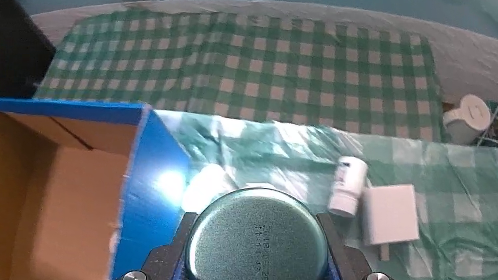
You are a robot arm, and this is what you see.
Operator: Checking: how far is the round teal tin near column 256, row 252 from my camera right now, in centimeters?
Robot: 8 centimeters or so.
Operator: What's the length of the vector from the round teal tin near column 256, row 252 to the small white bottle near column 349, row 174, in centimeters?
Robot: 19 centimeters
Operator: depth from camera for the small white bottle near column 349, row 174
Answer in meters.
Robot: It's 0.26 meters away.
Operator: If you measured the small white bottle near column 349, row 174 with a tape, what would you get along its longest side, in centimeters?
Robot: That's around 5 centimeters.
